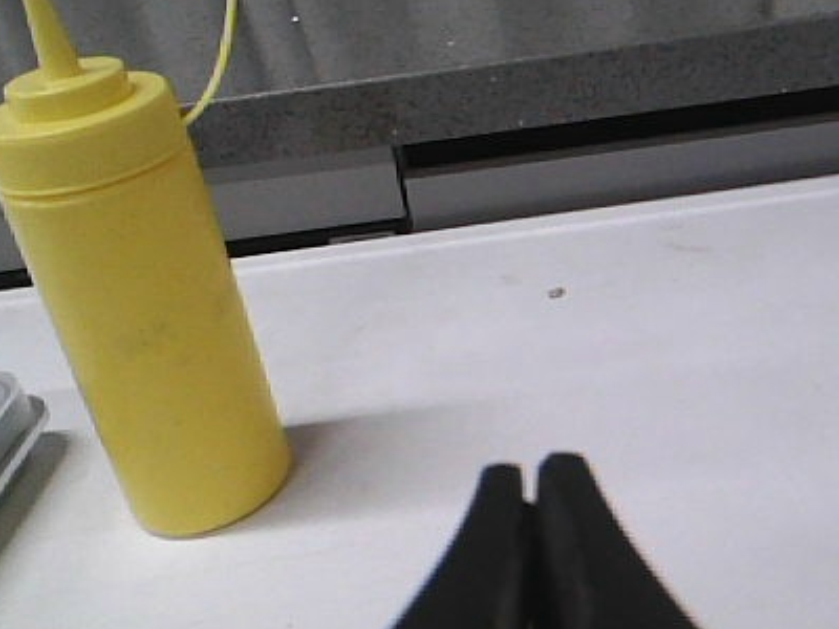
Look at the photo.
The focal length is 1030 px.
Q1. how far is the bottle at (x=137, y=313) away from the gripper tips
Answer in centimeters. Roughly is fine. Answer in JSON.
A1. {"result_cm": 25}

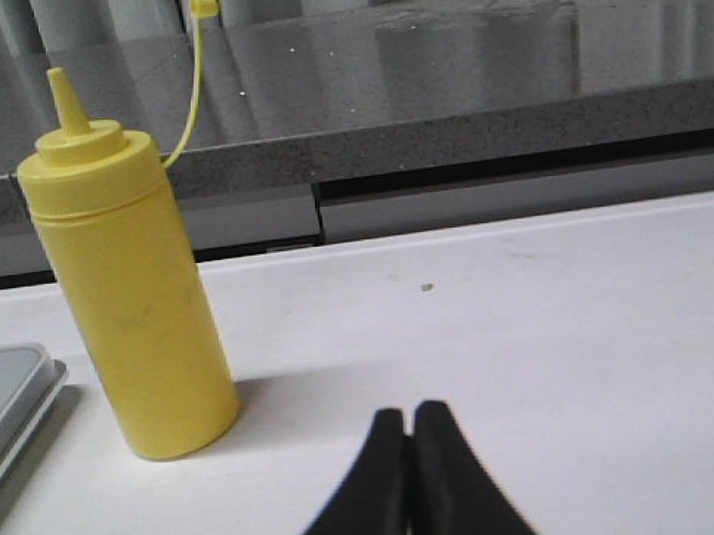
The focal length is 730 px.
Q2. how far is the seasoning at (x=133, y=309) away from the gripper tips
Answer in centimeters. Roughly is fine. Answer in JSON.
A2. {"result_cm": 25}

